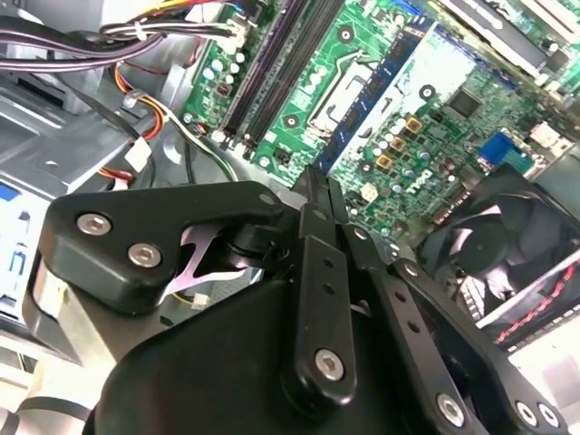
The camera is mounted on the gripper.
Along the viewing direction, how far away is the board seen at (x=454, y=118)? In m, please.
0.280 m.
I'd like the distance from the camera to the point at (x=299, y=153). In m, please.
0.307 m.
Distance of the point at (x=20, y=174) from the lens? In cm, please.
17.6 cm.
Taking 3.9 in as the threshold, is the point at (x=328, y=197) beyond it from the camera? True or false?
True.
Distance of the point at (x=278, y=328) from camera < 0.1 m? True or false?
True.
